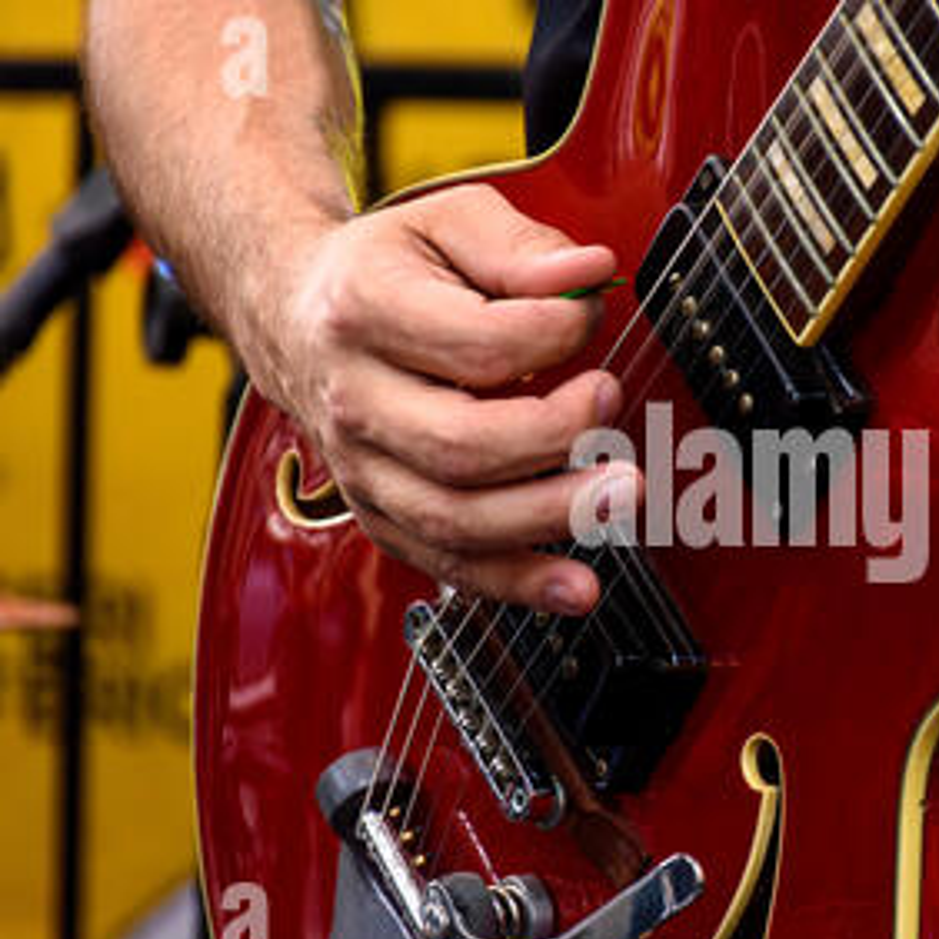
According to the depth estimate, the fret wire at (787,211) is 101.9 cm from the camera.
